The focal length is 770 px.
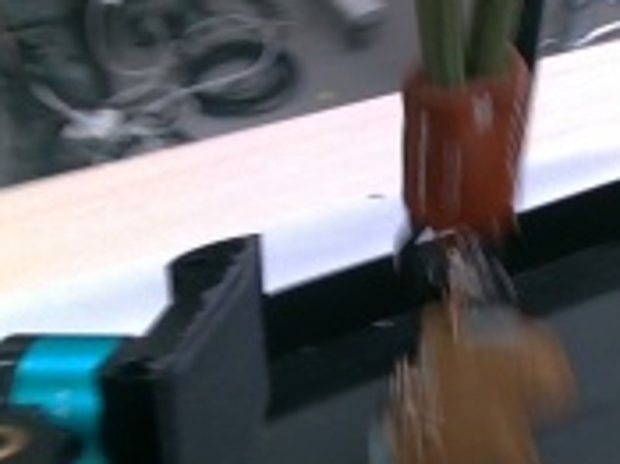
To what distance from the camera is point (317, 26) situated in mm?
1703

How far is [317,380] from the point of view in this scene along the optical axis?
0.774 feet

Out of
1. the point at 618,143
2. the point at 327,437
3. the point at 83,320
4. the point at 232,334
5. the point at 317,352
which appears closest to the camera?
the point at 232,334

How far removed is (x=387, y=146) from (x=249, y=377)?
0.830 ft

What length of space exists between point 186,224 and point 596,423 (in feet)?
0.593

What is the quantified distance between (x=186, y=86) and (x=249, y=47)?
15.8 centimetres

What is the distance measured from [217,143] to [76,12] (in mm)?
1200

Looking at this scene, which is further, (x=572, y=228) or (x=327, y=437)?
(x=572, y=228)

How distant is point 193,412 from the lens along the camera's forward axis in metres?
0.078

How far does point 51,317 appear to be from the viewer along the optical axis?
0.277 meters

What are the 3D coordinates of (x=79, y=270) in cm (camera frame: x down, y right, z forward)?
(1.5, -8.8, 31.2)

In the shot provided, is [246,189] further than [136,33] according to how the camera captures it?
No

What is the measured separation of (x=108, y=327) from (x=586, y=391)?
0.159 metres

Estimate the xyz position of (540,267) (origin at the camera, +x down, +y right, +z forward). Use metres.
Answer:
(0.012, 0.079, 0.254)

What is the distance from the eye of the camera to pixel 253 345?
0.329 ft

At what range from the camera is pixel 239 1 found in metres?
1.805

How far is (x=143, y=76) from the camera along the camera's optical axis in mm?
1564

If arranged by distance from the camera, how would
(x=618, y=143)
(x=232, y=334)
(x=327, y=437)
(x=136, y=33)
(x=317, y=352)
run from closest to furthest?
(x=232, y=334)
(x=327, y=437)
(x=317, y=352)
(x=618, y=143)
(x=136, y=33)

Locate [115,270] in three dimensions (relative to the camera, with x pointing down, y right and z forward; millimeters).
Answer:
(14, -70, 290)

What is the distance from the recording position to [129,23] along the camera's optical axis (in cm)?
166.4

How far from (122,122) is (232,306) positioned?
1.422 metres

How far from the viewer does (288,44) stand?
1651mm

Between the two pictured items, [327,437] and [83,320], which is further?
[83,320]
